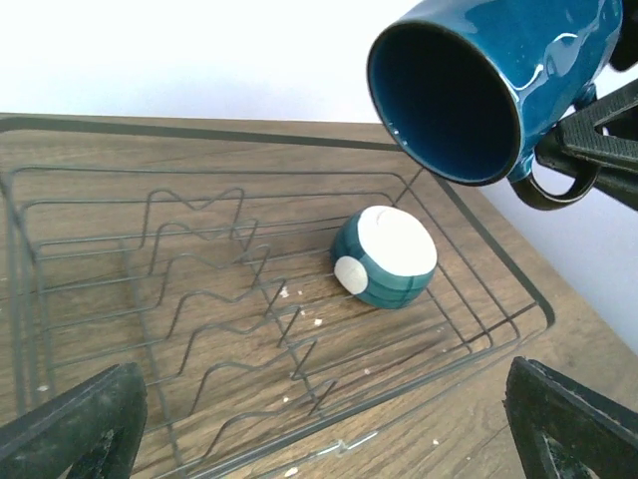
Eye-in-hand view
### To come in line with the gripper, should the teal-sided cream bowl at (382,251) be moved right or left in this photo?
left

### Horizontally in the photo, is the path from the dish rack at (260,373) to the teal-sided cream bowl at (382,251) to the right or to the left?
right

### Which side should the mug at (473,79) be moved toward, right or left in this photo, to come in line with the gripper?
left

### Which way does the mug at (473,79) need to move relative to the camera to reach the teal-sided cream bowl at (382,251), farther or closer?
farther

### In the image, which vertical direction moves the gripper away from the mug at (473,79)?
down

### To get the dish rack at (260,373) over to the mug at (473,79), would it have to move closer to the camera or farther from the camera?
closer

